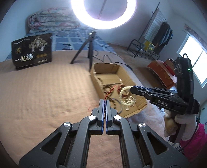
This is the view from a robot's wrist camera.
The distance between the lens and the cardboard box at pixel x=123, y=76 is 41.1 cm.
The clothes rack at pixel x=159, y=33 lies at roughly 145.9 cm from the camera.
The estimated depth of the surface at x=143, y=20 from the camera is 148.1 cm.
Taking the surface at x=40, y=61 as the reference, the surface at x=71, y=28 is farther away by 50.7 cm.
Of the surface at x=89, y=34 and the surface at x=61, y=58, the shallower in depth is the surface at x=89, y=34.
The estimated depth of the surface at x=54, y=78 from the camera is 29.4 cm.
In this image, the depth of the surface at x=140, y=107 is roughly 32.1 cm.
